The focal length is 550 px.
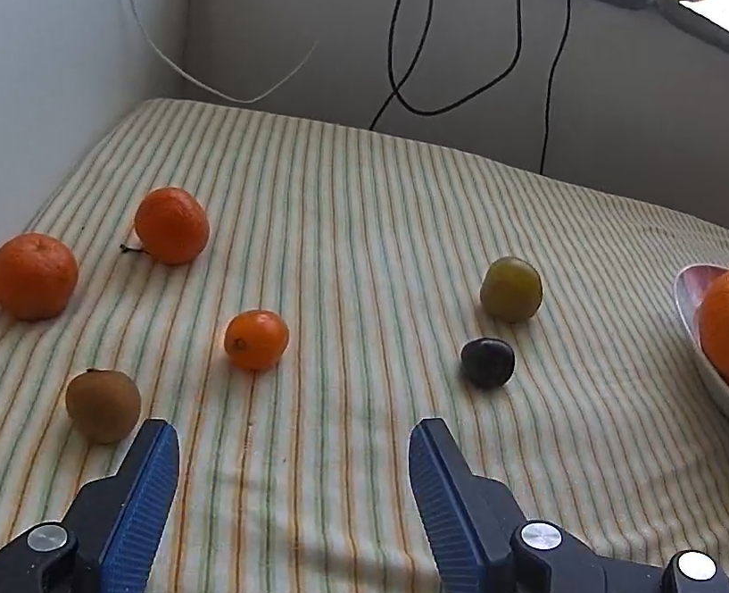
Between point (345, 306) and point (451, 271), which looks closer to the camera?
point (345, 306)

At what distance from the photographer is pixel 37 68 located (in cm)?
22.1

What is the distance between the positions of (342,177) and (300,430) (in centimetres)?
20.0

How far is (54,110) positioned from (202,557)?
0.24m

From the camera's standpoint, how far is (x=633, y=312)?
31.9cm

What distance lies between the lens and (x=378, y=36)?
489 mm

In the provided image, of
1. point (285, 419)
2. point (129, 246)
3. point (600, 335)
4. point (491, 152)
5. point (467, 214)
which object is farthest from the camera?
point (491, 152)

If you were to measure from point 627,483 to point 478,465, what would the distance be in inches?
2.86

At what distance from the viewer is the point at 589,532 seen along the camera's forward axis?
0.615 ft

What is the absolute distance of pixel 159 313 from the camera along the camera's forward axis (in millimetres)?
225

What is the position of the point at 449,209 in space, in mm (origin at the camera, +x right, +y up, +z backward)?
(56, 56, -354)

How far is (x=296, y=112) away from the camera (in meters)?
0.53

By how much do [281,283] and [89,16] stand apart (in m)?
0.20

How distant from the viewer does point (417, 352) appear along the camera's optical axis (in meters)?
0.25

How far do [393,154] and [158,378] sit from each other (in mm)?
261

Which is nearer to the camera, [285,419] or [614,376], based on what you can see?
[285,419]

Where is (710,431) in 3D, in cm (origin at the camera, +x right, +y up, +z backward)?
(18.9, -7.2, -24.7)

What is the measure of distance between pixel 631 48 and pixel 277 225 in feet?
1.51

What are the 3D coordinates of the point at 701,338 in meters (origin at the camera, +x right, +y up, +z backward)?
(0.178, -0.022, -0.249)

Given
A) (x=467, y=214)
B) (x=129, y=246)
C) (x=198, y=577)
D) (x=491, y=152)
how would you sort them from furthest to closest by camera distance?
(x=491, y=152) > (x=467, y=214) > (x=129, y=246) > (x=198, y=577)

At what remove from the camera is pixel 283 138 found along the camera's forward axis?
1.238ft

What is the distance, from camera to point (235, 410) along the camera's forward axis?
198 mm

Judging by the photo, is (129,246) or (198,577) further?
(129,246)
